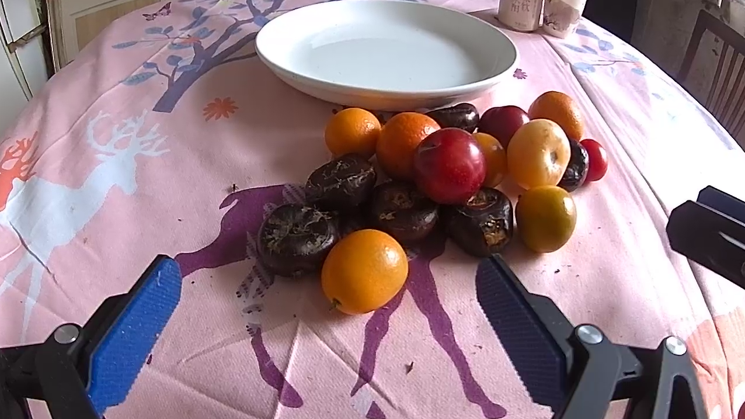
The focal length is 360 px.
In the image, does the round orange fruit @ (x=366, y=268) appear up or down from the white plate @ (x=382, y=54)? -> down
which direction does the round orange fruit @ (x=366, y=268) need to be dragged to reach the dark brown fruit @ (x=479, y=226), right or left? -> right
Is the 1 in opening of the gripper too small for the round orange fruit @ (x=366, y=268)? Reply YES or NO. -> YES
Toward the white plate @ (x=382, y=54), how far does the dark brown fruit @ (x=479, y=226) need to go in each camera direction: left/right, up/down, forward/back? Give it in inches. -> left by 0.8 in / up by 5.6 in / forward by 7.4 in
